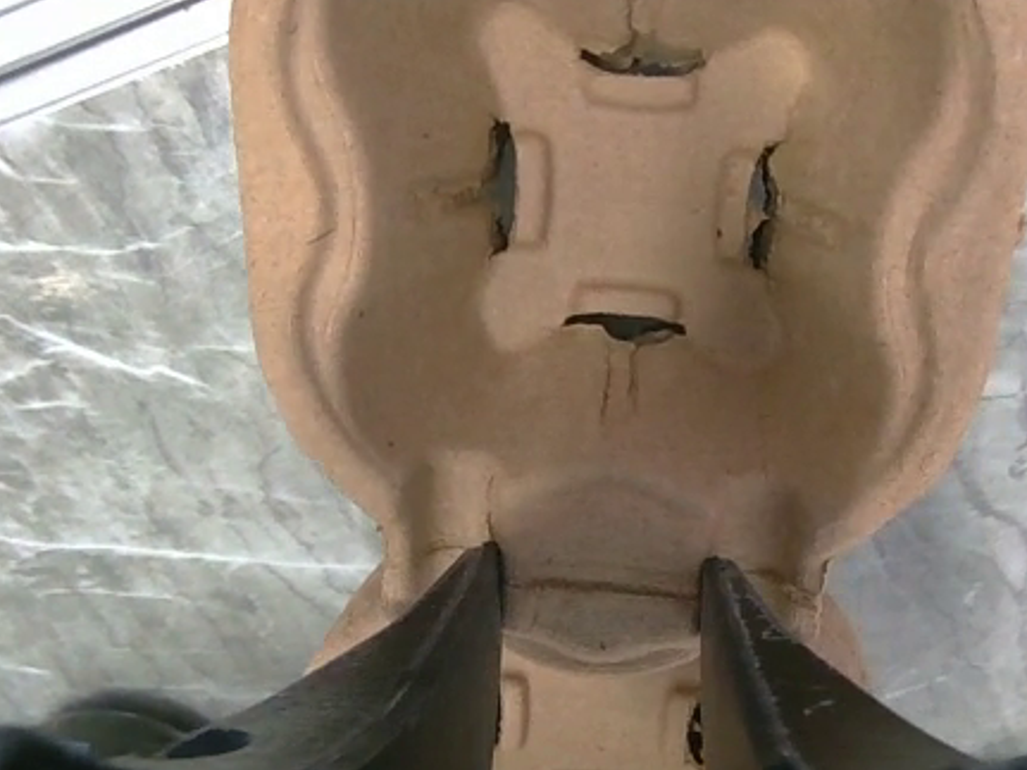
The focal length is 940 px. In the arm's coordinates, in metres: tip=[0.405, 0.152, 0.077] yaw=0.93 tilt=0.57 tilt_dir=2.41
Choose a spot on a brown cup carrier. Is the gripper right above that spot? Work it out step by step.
Brown cup carrier: at (635, 184)
Spot straight below the gripper: (607, 566)
Gap right in the image ≈ 0.005 m
Gap up in the image ≈ 0.060 m
Image right, in the arm's axes = (cos(yaw), sin(yaw)) = (cos(0.93), sin(0.93)) = (0.598, 0.802)
Image up, in the arm's axes = (-sin(yaw), cos(yaw)) = (-0.802, 0.598)
Move = gap right × image right + gap up × image up = 0.005 × (0.598, 0.802) + 0.060 × (-0.802, 0.598) = (-0.045, 0.040) m
Goal = tip + move = (0.405, 0.152) + (-0.045, 0.040) = (0.360, 0.192) m
Distance to move = √((-0.045)² + 0.040²) = 0.060 m
Lined up (within 0.02 m)? 0.060 ≥ 0.02, so no
